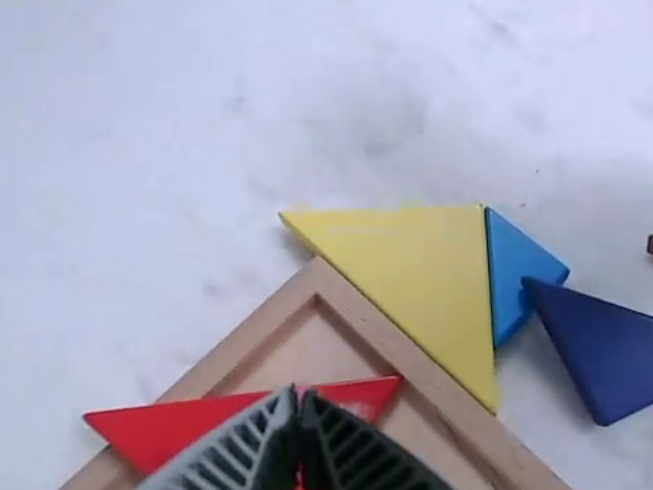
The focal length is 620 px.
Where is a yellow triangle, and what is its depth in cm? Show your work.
Pixel: (424, 276)
Edge pixels: (385, 315), (482, 207)
Span in the image = √((482 − 385)² + (315 − 207)²) = 145 px
Real span ≈ 4.5 cm
Depth = focal length × real span / span in the image = 620 × 4.5 / 145 = 19.2 cm
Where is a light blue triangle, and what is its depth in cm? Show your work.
Pixel: (517, 263)
Edge pixels: (490, 278), (569, 273)
Span in the image = √((569 − 490)² + (278 − 273)²) = 79 px
Real span ≈ 2.3 cm
Depth = focal length × real span / span in the image = 620 × 2.3 / 79 = 18.1 cm
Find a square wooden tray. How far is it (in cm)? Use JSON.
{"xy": [480, 457], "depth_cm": 17.6}
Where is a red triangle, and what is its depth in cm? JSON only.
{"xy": [161, 431], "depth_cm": 18.3}
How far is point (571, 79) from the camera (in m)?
0.21
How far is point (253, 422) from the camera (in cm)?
11.4
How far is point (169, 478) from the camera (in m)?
0.10
